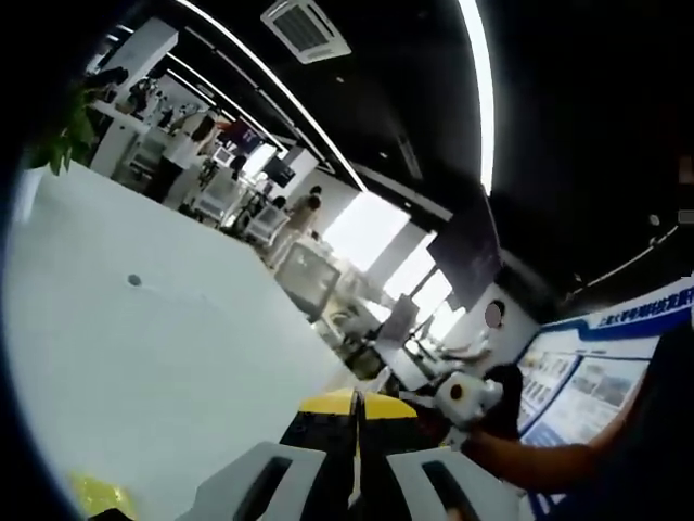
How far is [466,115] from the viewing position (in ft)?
5.551

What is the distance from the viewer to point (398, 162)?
3.596 meters

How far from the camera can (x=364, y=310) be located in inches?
88.14

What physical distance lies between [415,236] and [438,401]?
4690 mm

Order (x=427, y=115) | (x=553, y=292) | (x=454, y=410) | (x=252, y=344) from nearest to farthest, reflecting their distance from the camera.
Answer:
(x=454, y=410) → (x=252, y=344) → (x=427, y=115) → (x=553, y=292)

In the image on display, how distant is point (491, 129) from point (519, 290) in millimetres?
3270

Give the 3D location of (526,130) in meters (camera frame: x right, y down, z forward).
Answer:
(1.451, -1.304, 1.243)

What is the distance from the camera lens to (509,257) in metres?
3.039

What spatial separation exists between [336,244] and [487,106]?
4.417m

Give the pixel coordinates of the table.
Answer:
[130, 359]

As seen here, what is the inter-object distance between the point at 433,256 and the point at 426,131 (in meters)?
2.506

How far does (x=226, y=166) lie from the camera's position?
2164 mm

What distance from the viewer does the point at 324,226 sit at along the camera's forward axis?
543.7cm

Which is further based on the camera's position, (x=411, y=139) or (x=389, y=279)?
(x=389, y=279)

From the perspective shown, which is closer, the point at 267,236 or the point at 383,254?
the point at 267,236

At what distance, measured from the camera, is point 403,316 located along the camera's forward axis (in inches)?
39.56

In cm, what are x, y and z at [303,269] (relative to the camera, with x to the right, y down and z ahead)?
(-36.2, -7.8, 146.8)

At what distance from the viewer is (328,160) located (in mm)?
5297
